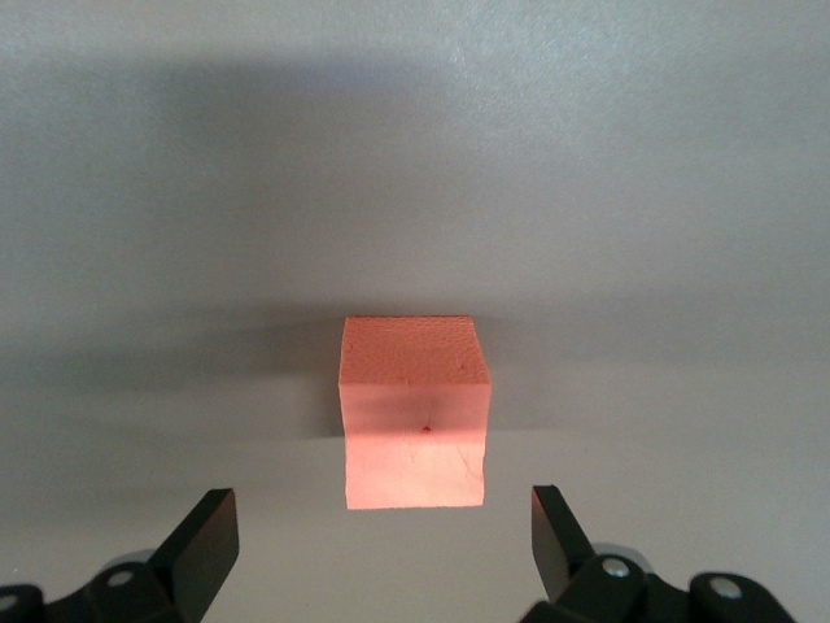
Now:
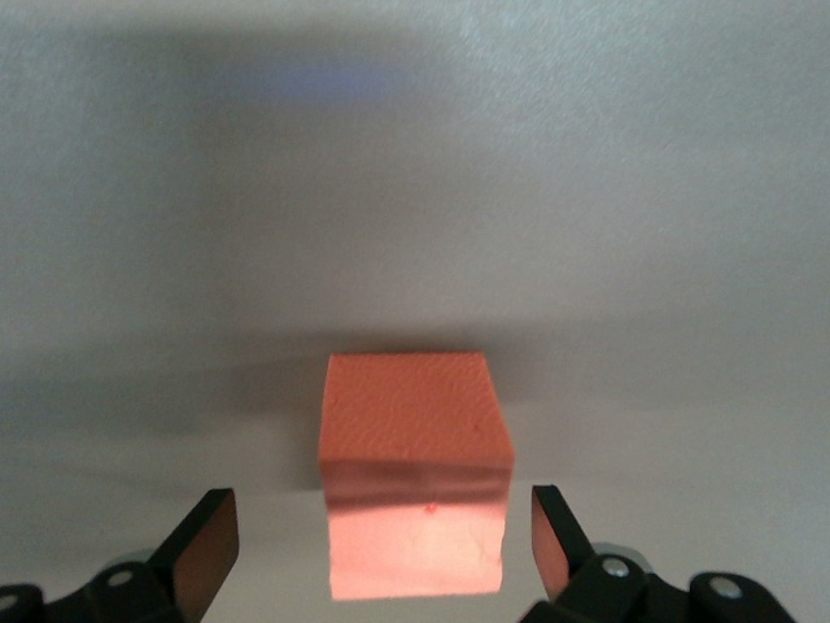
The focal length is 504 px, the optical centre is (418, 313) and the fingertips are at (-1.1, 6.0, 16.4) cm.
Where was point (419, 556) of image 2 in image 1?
[417, 472]
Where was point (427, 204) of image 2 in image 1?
[424, 193]
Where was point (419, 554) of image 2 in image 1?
[417, 471]
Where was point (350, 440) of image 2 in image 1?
[363, 374]
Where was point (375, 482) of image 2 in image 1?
[382, 407]
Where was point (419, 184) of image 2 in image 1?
[418, 177]
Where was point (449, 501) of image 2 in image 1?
[441, 426]
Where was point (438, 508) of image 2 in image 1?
[432, 431]
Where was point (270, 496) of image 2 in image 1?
[292, 442]
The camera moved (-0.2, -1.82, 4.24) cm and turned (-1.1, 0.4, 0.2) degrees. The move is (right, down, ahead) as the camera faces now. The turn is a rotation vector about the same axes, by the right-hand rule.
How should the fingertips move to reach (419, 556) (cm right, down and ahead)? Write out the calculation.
Match in image 1: (417, 472)
Lens distortion: small
Corrected for the turn = (417, 472) rotated by (1.1, -0.4, -0.2) degrees = (414, 461)
Disparity in y = 461 - 556 = -95 px
Pixels from centre = 461 - 313 = 148 px
Depth = (focal length × move down - pixels from centre × move ahead) / disparity = (504 × (-1.82) - 148 × 4.24) / (-95) = (-917.28 - 627.52) / (-95) = -1544.8 / (-95) = 16.3 cm
Right of the camera = (x - centre x) × depth / focal length = (419 - 418) × 16.3 / 504 = 0.0 cm
Down from the camera = (y - centre y) × depth / focal length = (556 - 313) × 16.3 / 504 = 7.9 cm
Offset = (right, down, depth) - fingertips = (0.0, 7.9, 16.3) - (-1.1, 6.0, 16.4) = (1.1, 1.9, -0.1) cm
Is that point where the fingertips would close? no
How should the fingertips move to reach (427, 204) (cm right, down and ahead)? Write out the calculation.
Match in image 1: (424, 193)
Lens distortion: small
Corrected for the turn = (424, 193) rotated by (1.1, -0.4, -0.2) degrees = (420, 183)
Disparity in y = 183 - 204 = -21 px
Pixels from centre = 183 - 313 = -130 px
Depth = (focal length × move down - pixels from centre × move ahead) / disparity = (504 × (-1.82) - (-130) × 4.24) / (-21) = (-917.28 - (-551.2)) / (-21) = -366.08 / (-21) = 17.4 cm
Right of the camera = (x - centre x) × depth / focal length = (427 - 418) × 17.4 / 504 = 0.3 cm
Down from the camera = (y - centre y) × depth / focal length = (204 - 313) × 17.4 / 504 = -3.8 cm
Offset = (right, down, depth) - fingertips = (0.3, -3.8, 17.4) - (-1.1, 6.0, 16.4) = (1.4, -9.8, 1.0) cm
Is that point where the fingertips would close? no
